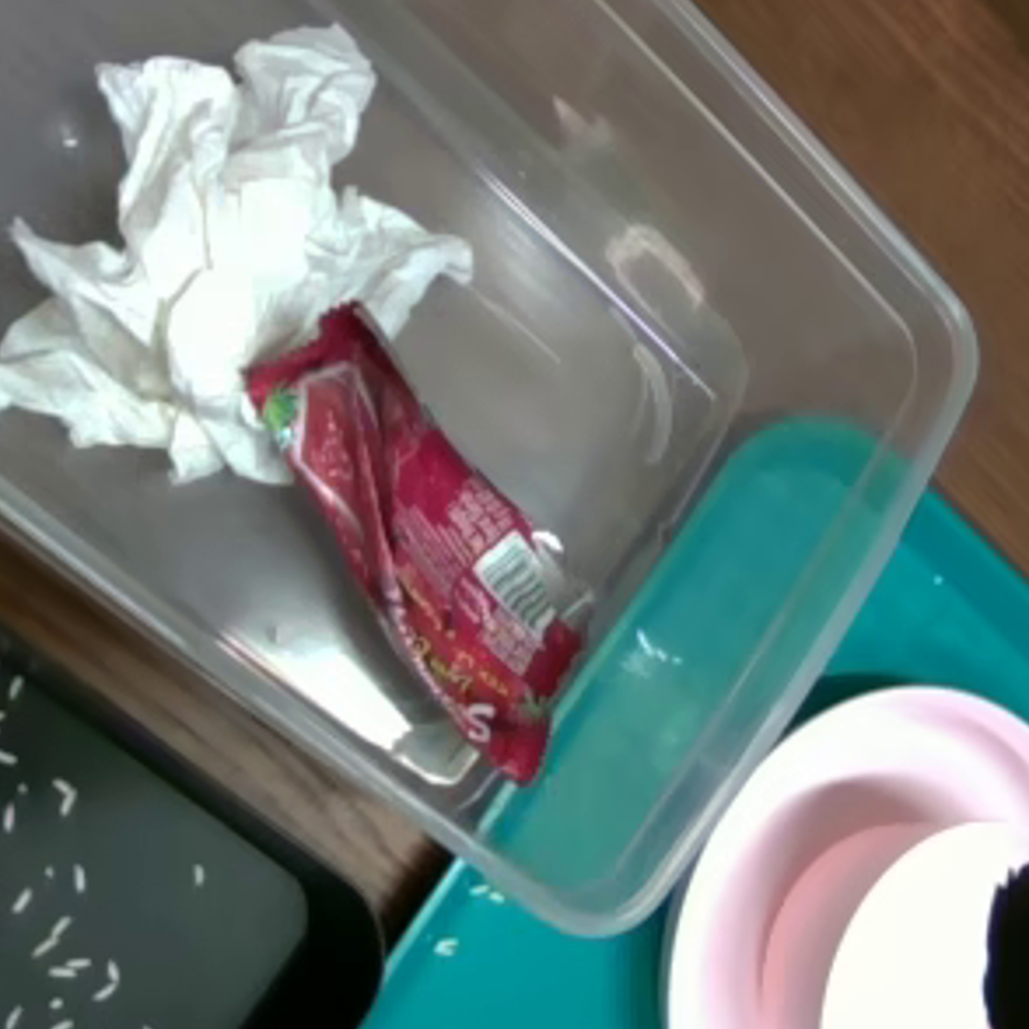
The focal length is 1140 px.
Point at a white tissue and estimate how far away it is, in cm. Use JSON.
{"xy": [250, 250], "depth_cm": 27.6}
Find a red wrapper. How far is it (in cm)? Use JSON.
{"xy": [435, 537], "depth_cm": 31.0}
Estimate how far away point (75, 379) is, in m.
0.283
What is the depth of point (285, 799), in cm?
32.5
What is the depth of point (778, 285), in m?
0.327
